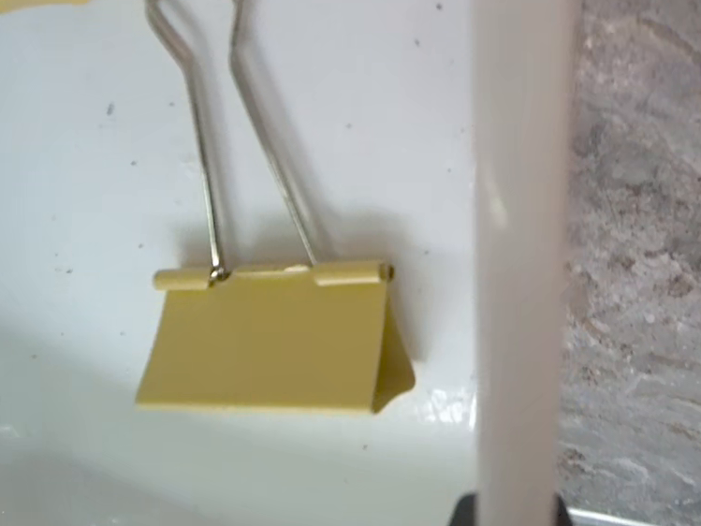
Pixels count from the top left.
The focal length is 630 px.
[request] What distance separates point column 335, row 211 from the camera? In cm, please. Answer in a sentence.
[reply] From the lens, point column 335, row 211 is about 12.8 centimeters away.
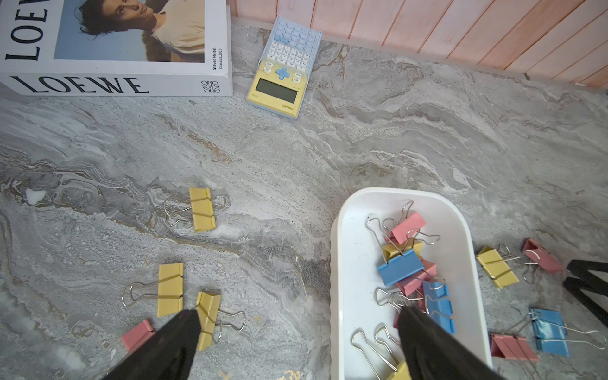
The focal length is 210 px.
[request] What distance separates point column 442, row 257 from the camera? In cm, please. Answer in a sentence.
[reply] From the lens, point column 442, row 257 is about 27.1 centimeters away.
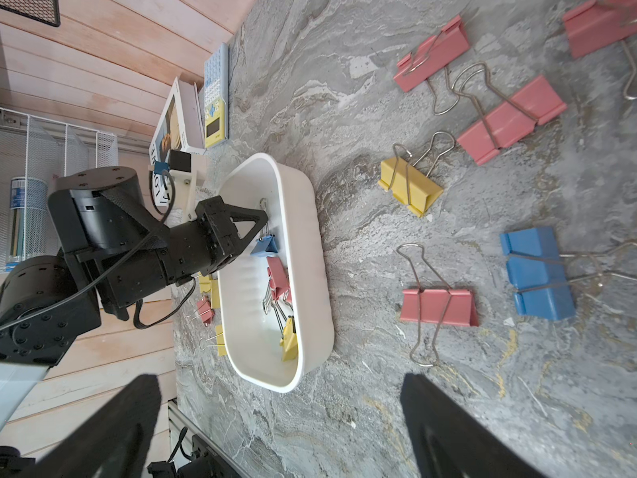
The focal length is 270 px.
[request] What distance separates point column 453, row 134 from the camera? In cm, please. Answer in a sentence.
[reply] From the lens, point column 453, row 134 is about 22.7 centimeters away.
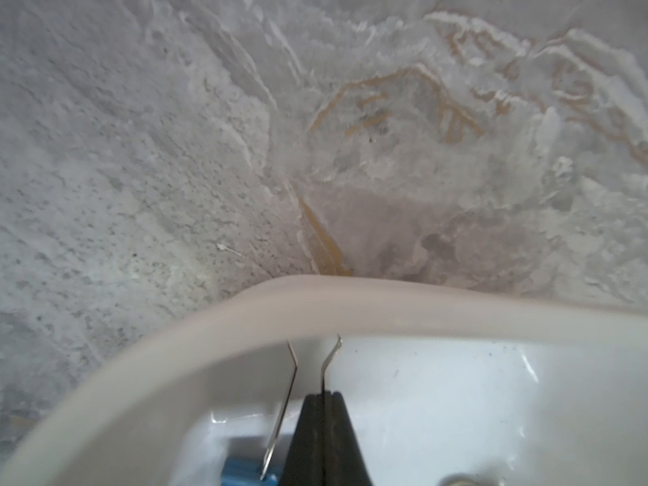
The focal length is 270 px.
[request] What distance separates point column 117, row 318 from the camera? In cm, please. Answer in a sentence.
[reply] From the lens, point column 117, row 318 is about 9.0 centimeters away.
